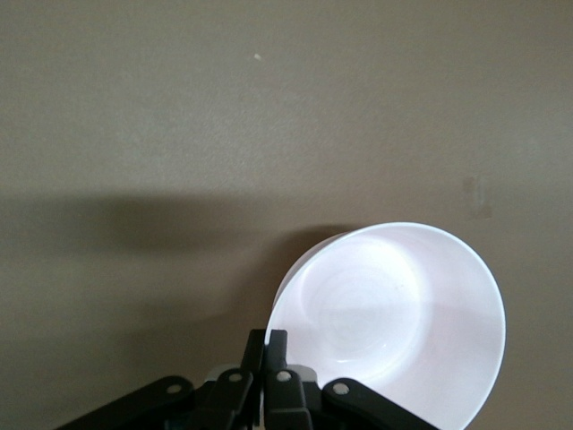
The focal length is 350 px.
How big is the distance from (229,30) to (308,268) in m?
0.13

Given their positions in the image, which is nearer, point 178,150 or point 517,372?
point 178,150

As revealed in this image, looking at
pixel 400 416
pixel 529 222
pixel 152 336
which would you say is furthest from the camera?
pixel 529 222

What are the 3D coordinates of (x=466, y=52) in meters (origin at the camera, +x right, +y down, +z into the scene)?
(0.104, -0.098, 0.203)

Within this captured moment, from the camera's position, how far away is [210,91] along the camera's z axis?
0.17 m

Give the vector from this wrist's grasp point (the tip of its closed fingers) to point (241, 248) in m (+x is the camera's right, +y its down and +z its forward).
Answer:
(-0.015, -0.046, 0.021)

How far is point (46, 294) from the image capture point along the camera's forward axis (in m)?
0.16

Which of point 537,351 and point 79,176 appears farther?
point 537,351

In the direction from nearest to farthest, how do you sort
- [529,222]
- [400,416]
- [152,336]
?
[400,416] → [152,336] → [529,222]

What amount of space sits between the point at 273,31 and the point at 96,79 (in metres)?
0.09

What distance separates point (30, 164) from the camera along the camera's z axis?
15.6 centimetres

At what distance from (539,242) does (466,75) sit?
0.405 ft

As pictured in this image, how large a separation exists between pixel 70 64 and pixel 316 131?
0.12 metres

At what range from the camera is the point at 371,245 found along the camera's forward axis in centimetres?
19.4

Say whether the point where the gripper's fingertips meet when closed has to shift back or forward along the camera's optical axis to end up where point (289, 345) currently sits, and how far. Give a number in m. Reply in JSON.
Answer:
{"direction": "forward", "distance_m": 0.026}

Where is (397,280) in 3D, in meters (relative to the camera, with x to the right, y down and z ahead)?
(0.062, 0.036, 0.199)

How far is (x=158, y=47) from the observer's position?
6.43 inches

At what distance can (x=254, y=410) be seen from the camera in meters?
0.12

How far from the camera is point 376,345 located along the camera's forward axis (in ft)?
0.67

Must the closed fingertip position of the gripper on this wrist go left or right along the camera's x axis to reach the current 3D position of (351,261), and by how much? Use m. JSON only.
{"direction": "right", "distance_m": 0.045}

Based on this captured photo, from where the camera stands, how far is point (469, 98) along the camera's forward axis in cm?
20.6

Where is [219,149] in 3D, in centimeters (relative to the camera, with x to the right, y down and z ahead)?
(-3.5, -3.5, 17.5)

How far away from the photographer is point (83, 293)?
16.8 cm

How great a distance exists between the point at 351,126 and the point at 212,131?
0.07m

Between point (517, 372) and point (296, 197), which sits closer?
point (296, 197)

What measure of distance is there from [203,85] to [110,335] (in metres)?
0.13

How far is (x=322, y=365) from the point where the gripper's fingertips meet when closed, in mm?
48
